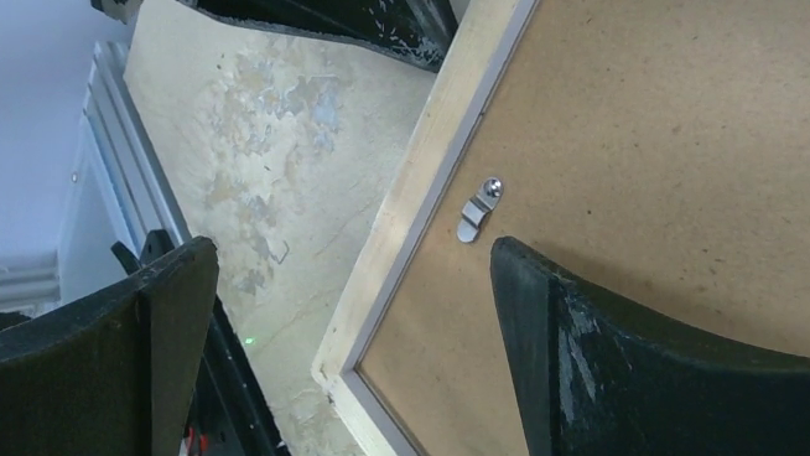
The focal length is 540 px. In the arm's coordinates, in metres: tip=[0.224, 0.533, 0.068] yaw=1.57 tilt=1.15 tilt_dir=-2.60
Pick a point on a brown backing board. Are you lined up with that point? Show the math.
Brown backing board: at (675, 136)
Where the gripper would land if lowered straight down: (449, 239)
Gap right in the image ≈ 0.068 m
Gap up in the image ≈ 0.028 m
Image right, in the arm's axes = (cos(yaw), sin(yaw)) = (cos(1.57), sin(1.57)) = (0.001, 1.000)
Image up, in the arm's axes = (-sin(yaw), cos(yaw)) = (-1.000, 0.001)
Move = gap right * image right + gap up * image up = 0.068 * (0.001, 1.000) + 0.028 * (-1.000, 0.001) = (-0.028, 0.068) m
Goal = tip + move = (0.224, 0.533) + (-0.028, 0.068) = (0.196, 0.601) m
Length of the move = sqrt((-0.028)^2 + 0.068^2) = 0.074 m
Lined up (within 0.02 m)? 0.074 >= 0.02, so no
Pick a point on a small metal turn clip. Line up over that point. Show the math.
Small metal turn clip: at (482, 202)
Where the gripper would land if lowered straight down: (449, 239)
Gap right in the image ≈ 0.014 m
Gap up in the image ≈ 0.013 m
Image right, in the arm's axes = (cos(yaw), sin(yaw)) = (cos(1.57), sin(1.57)) = (0.001, 1.000)
Image up, in the arm's axes = (-sin(yaw), cos(yaw)) = (-1.000, 0.001)
Move = gap right * image right + gap up * image up = 0.014 * (0.001, 1.000) + 0.013 * (-1.000, 0.001) = (-0.013, 0.014) m
Goal = tip + move = (0.224, 0.533) + (-0.013, 0.014) = (0.211, 0.547) m
Length of the move = sqrt((-0.013)^2 + 0.014^2) = 0.019 m
Lined up before moving (within 0.02 m)? 0.019 < 0.02, so yes
